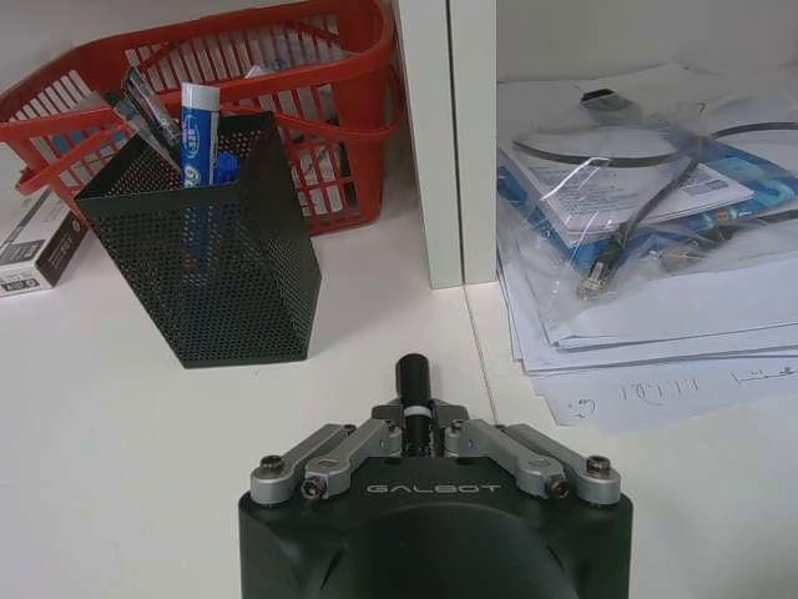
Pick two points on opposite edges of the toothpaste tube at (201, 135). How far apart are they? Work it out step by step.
Actual size ≈ 1.6 cm
Edges: (181, 135), (217, 136)
Size in pixels = √((217 − 181)² + (136 − 135)²) = 36 px
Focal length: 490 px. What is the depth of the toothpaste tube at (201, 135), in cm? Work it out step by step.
Distance from the camera = focal length × actual size / size in pixels = 490 × 1.6 / 36 = 21.8 cm
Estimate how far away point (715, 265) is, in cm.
25.2
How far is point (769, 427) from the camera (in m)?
0.200
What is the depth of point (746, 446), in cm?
19.6
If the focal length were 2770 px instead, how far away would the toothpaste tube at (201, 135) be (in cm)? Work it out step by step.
Distance from the camera = focal length × actual size / size in pixels = 2770 × 1.6 / 36 = 123.1 cm
